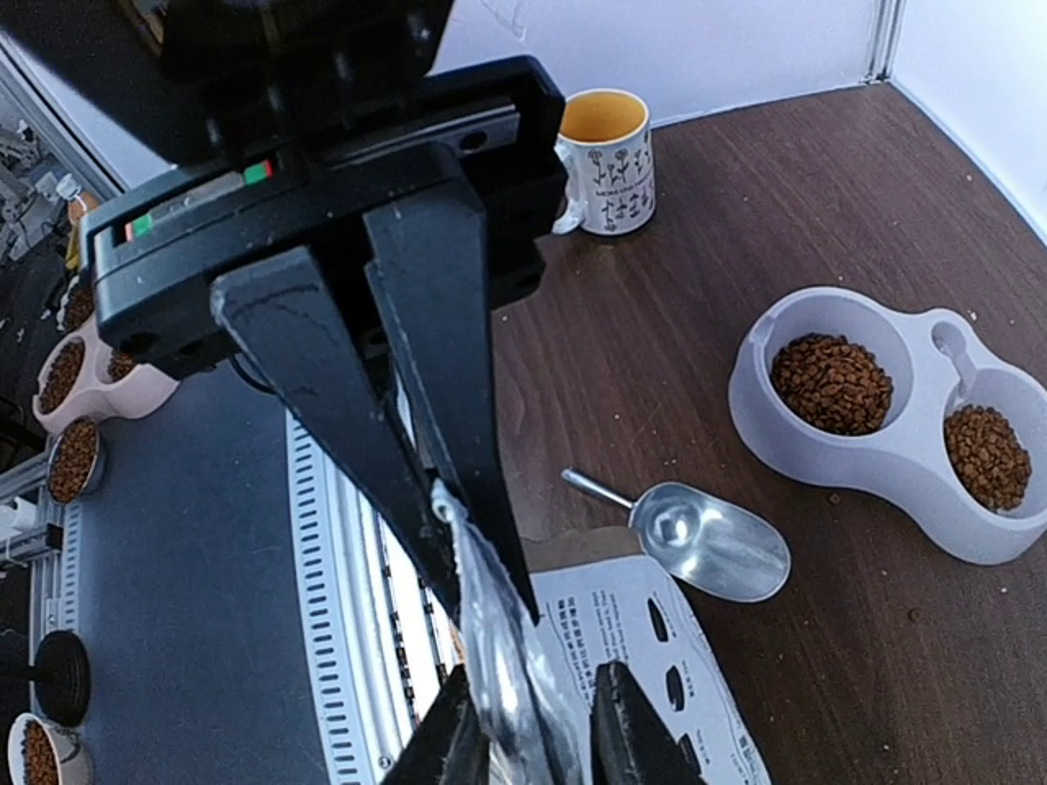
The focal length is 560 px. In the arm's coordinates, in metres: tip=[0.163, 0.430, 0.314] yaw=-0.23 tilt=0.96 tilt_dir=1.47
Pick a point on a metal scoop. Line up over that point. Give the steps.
Metal scoop: pixel (707, 540)
Where the gripper would land: (540, 686)
Error right in the image: about 0.066 m
Error up in the image: about 0.090 m
Image right, in the arm's axes = (cos(yaw), sin(yaw)) = (cos(-0.23), sin(-0.23)) = (0.974, -0.228)
Image up, in the arm's axes = (-sin(yaw), cos(yaw)) = (0.228, 0.974)
Move = error right * image right + error up * image up = 0.066 * (0.974, -0.228) + 0.090 * (0.228, 0.974) = (0.085, 0.073) m
Goal = tip + move = (0.163, 0.430) + (0.085, 0.073) = (0.248, 0.503) m
Distance to move = sqrt(0.085^2 + 0.073^2) = 0.112 m
Lined up before moving (within 0.02 m)? 0.112 >= 0.02, so no
